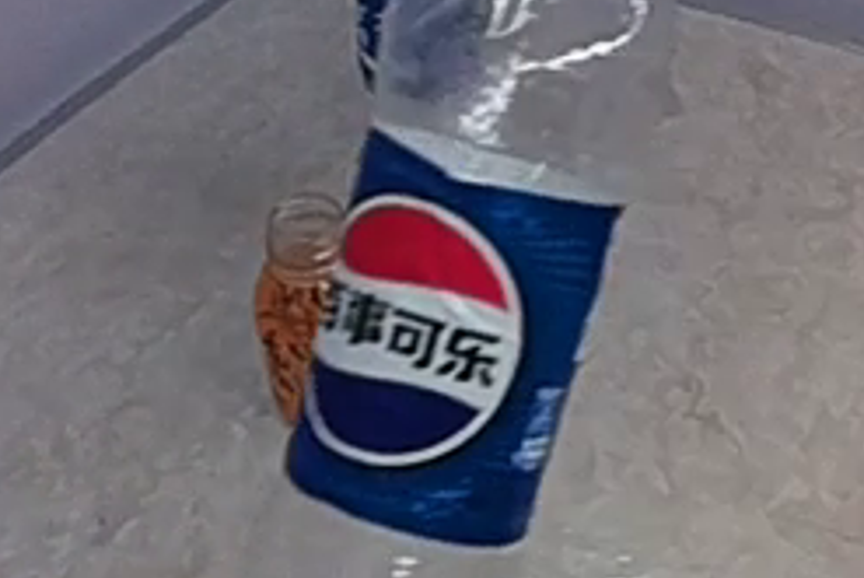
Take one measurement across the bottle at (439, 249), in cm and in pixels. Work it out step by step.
Real size: about 5.2 cm
Edge pixels: (346, 224), (596, 291)
Size in pixels = sqrt((596 - 346)^2 + (291 - 224)^2) = 259 px
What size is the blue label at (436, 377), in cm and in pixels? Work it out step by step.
Real size: about 7.2 cm
Edge pixels: (396, 526), (489, 188)
Size in pixels = sqrt((489 - 396)^2 + (526 - 188)^2) = 351 px
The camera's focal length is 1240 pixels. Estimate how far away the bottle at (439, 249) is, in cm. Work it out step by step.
Distance = focal length * real size / size in pixels = 1240 * 5.2 / 259 = 24.9 cm
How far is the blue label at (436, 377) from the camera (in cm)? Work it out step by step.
Distance = focal length * real size / size in pixels = 1240 * 7.2 / 351 = 25.4 cm
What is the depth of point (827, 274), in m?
0.693
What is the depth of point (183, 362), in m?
0.649
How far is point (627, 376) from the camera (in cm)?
63.6
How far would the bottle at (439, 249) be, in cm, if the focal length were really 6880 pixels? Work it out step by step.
Distance = focal length * real size / size in pixels = 6880 * 5.2 / 259 = 138.1 cm
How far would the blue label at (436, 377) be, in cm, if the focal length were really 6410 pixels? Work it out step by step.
Distance = focal length * real size / size in pixels = 6410 * 7.2 / 351 = 131.5 cm
